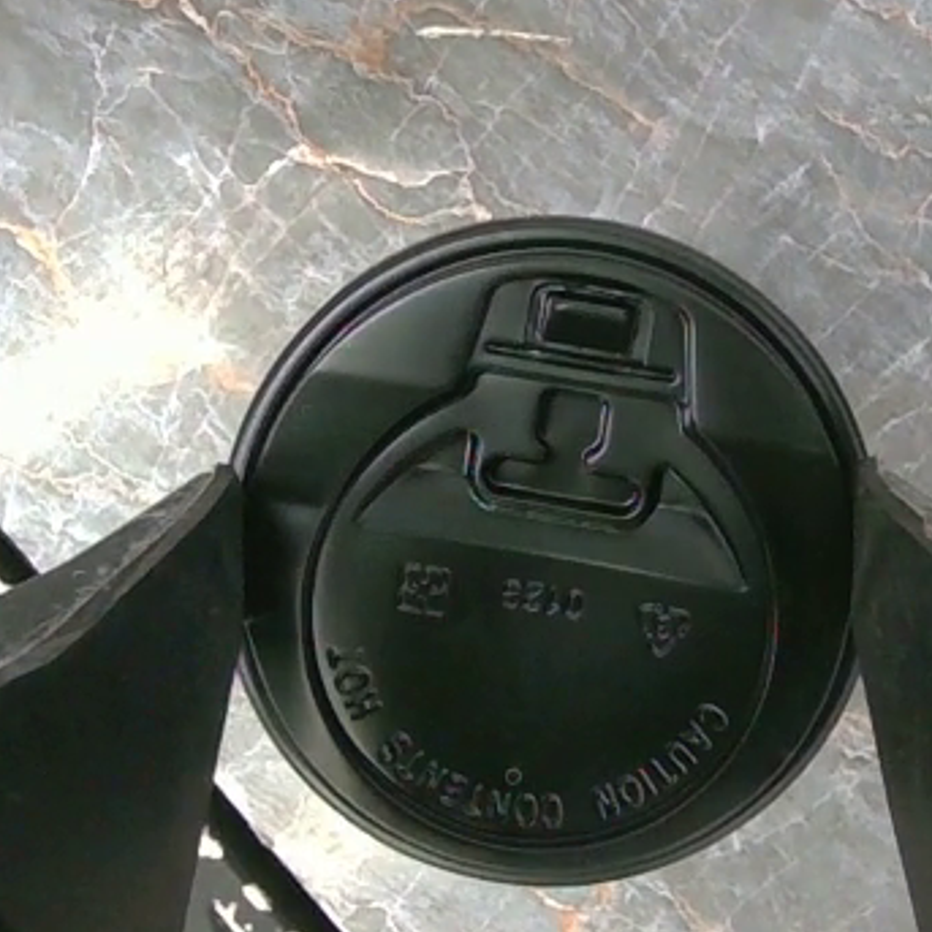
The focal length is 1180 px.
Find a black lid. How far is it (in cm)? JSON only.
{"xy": [547, 457], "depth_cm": 14.8}
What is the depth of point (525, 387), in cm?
14.7
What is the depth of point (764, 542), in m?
0.15
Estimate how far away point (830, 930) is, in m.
0.27
